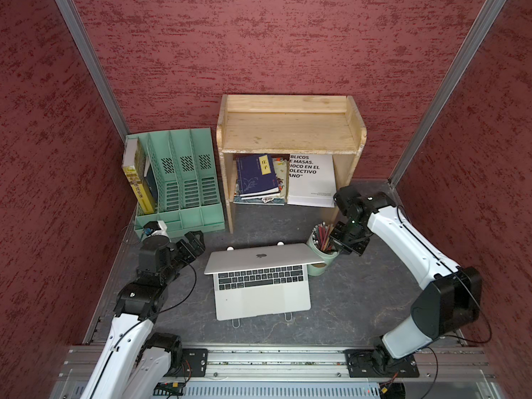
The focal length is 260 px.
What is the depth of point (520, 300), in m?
0.667
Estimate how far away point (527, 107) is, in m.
0.651
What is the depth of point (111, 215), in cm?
98.9
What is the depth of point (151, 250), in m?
0.534
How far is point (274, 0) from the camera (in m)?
0.724
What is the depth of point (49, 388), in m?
0.706
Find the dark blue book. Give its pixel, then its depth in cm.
(256, 175), 90.8 cm
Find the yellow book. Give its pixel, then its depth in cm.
(133, 162), 91.2 cm
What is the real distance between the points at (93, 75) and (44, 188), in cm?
43.3
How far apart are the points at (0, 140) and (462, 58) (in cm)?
128.1
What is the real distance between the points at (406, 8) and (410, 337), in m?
0.876
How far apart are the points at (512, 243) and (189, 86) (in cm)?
108.4
